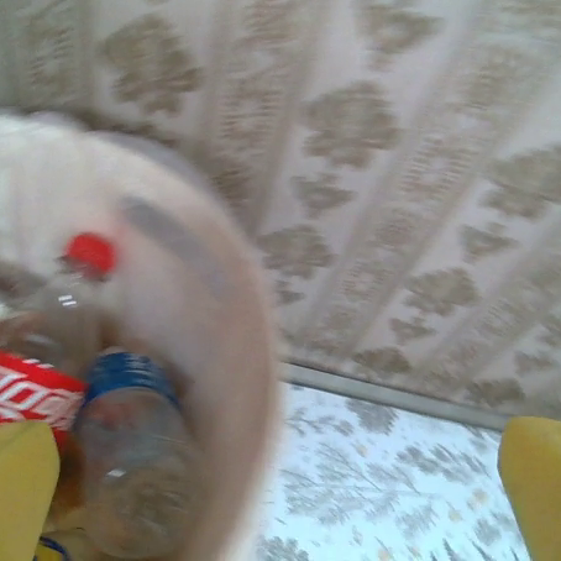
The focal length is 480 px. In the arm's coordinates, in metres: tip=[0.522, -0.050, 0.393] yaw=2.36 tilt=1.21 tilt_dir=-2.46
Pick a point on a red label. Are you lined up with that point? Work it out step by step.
Red label: pixel (6, 394)
Where the gripper would land if lowered vertically: (209, 540)
Gap right in the image ≈ -0.095 m
Gap up in the image ≈ 0.076 m
Image right, in the arm's axes = (cos(yaw), sin(yaw)) = (cos(2.36), sin(2.36)) = (-0.710, 0.704)
Image up, in the arm's axes = (-sin(yaw), cos(yaw)) = (-0.704, -0.710)
Move = gap right × image right + gap up × image up = -0.095 × (-0.710, 0.704) + 0.076 × (-0.704, -0.710) = (0.014, -0.121) m
New position = tip + move = (0.522, -0.050) + (0.014, -0.121) = (0.536, -0.171) m
Length of the move = √(0.014² + (-0.121)²) = 0.122 m
Lined up (within 0.02 m)? 0.122 ≥ 0.02, so no
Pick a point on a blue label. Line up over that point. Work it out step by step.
Blue label: pixel (131, 372)
Where the gripper would land if lowered vertically: (209, 540)
Gap right in the image ≈ -0.040 m
Gap up in the image ≈ 0.118 m
Image right, in the arm's axes = (cos(yaw), sin(yaw)) = (cos(2.36), sin(2.36)) = (-0.710, 0.704)
Image up, in the arm's axes = (-sin(yaw), cos(yaw)) = (-0.704, -0.710)
Move = gap right × image right + gap up × image up = -0.040 × (-0.710, 0.704) + 0.118 × (-0.704, -0.710) = (-0.055, -0.112) m
New position = tip + move = (0.522, -0.050) + (-0.055, -0.112) = (0.467, -0.162) m
Length of the move = √((-0.055)² + (-0.112)²) = 0.125 m
Lined up before the move (within 0.02 m)? 0.125 ≥ 0.02, so no
